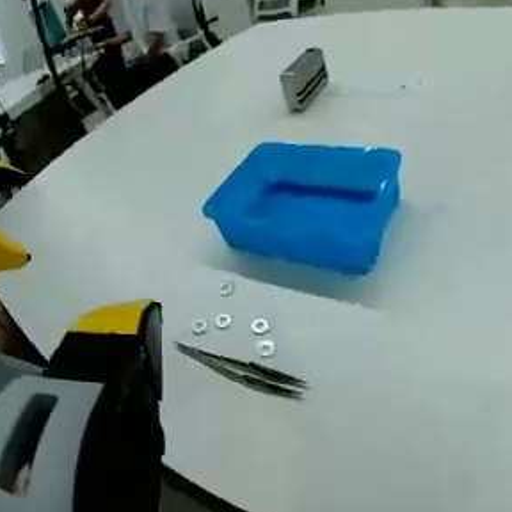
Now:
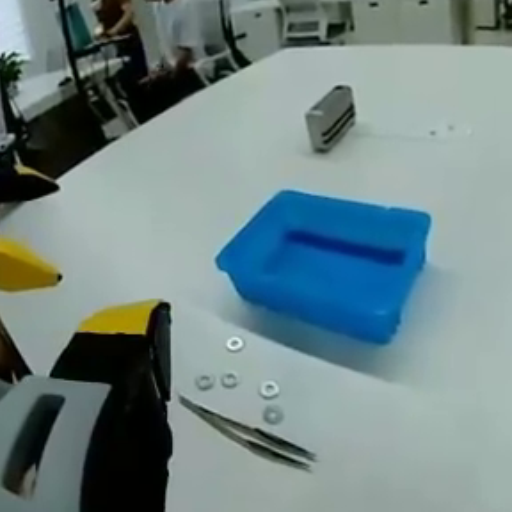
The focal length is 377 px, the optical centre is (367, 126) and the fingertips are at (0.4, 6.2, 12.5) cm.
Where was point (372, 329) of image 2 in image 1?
[353, 263]
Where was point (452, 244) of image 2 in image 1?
[425, 182]
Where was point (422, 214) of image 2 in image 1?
[393, 152]
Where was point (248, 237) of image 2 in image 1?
[231, 186]
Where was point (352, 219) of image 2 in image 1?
[329, 164]
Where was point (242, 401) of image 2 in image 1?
[235, 340]
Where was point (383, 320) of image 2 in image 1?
[362, 254]
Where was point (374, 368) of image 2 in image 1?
[357, 298]
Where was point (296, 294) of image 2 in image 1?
[279, 237]
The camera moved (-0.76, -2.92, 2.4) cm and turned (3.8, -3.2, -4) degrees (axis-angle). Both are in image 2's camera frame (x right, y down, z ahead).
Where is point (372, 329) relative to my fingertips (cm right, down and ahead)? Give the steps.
Match in image 1: (353, 263)
Lens distortion: too large to triangulate
Depth ~ 26.1 cm
Right of the camera ~ 0.4 cm
Down from the camera ~ 15.7 cm
From the fingertips = (right, down, depth) - fingertips = (0.4, 15.7, 26.1) - (0.4, 6.2, 12.5) = (0.0, 9.5, 13.6) cm
Would closing now pinch that exact spot? no
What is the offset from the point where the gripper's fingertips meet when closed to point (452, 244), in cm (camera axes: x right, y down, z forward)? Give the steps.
Match in image 1: (425, 182)
Lens distortion: too large to triangulate
Depth ~ 36.4 cm
Right of the camera ~ 8.6 cm
Down from the camera ~ 12.1 cm
From the fingertips = (right, down, depth) - fingertips = (8.6, 12.1, 36.4) - (0.4, 6.2, 12.5) = (8.2, 5.9, 23.9) cm
Would closing now pinch that exact spot? no
